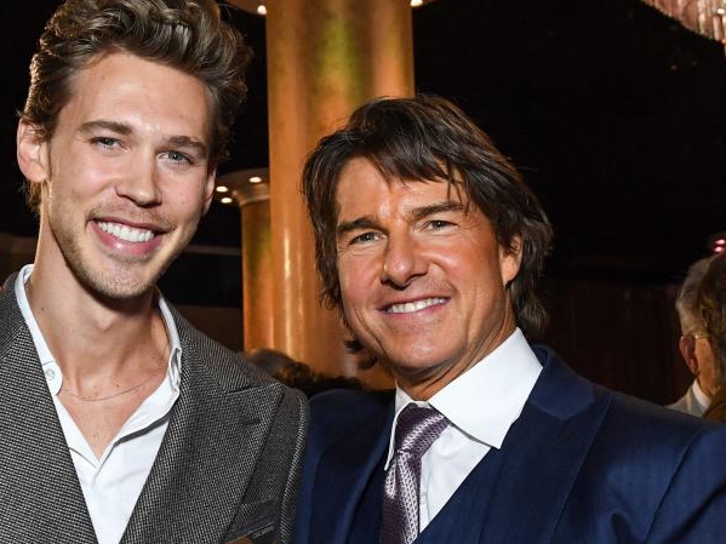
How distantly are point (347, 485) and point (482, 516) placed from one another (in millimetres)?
282

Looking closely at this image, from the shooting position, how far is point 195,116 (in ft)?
6.80

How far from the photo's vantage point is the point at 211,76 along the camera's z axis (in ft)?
6.96

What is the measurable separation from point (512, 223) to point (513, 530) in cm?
54

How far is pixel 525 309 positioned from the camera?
212 centimetres

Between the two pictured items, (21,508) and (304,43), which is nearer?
(21,508)

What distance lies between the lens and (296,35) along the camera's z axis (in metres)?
6.12

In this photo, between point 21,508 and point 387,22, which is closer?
point 21,508

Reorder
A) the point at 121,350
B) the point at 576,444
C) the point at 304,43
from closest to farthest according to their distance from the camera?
1. the point at 576,444
2. the point at 121,350
3. the point at 304,43

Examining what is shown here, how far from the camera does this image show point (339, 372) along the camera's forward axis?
6.02 metres

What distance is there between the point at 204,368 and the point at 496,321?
0.50 m

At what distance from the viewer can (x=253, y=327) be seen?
1171 centimetres

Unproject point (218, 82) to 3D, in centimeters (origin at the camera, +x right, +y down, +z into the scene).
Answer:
(-24, -32, 214)

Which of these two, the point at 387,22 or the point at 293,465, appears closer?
the point at 293,465

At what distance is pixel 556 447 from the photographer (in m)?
1.74

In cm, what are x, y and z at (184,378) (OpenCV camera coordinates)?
(-29, 17, 207)

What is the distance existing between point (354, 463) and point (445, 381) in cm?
21

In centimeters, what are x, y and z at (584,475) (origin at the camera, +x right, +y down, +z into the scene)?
(29, 27, 169)

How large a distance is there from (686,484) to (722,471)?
5 cm

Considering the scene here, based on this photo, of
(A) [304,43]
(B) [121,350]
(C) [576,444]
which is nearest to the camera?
(C) [576,444]

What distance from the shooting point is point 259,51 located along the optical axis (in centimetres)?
861

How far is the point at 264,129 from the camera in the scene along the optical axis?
10.6m

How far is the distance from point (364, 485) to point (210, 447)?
255mm
